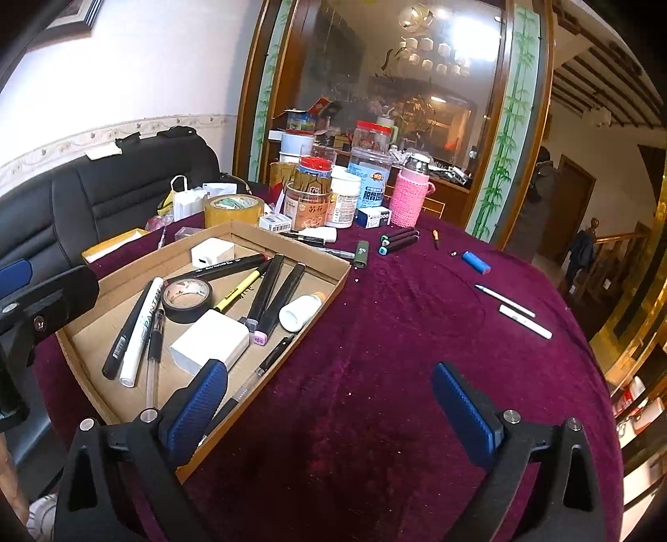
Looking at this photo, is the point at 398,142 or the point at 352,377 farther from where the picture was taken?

The farther one is the point at 398,142.

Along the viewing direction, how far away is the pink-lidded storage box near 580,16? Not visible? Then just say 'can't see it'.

can't see it

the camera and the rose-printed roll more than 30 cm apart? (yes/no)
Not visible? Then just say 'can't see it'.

can't see it

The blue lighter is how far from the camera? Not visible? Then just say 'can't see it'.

The blue lighter sits about 50.0 cm away.

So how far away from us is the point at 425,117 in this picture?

That's 111.6 cm.

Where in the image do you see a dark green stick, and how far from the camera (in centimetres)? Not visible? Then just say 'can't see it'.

361,253, 41.7 cm

